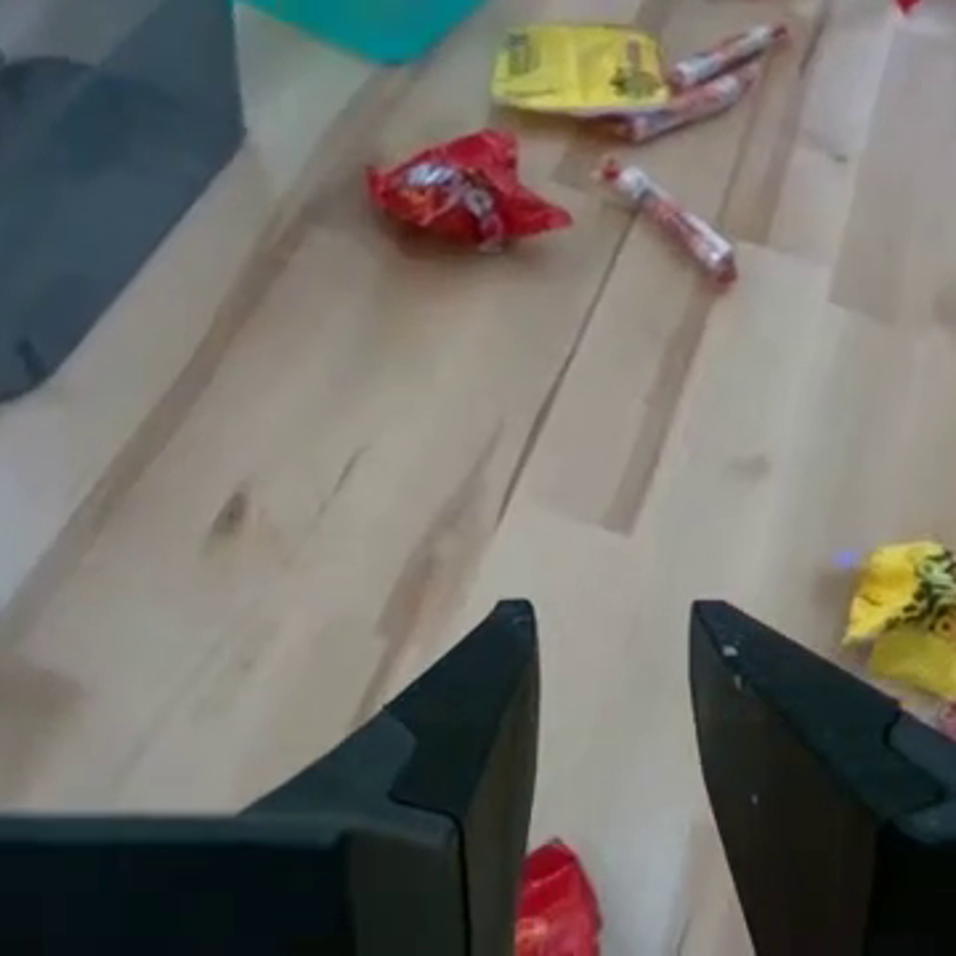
Relative to the yellow packet @ (582,67), does the red sweet belong to the foreground or the background of the shot?
Answer:
the foreground
Suppose someone stood far beyond both objects, looking straight back toward the camera. Which would be farther from them, the red sweet or the yellow packet @ (582,67)?
Answer:
the red sweet
With scissors working up from the picture's bottom, which of the red sweet or the yellow packet @ (582,67) do they reach first?
Answer:
the red sweet
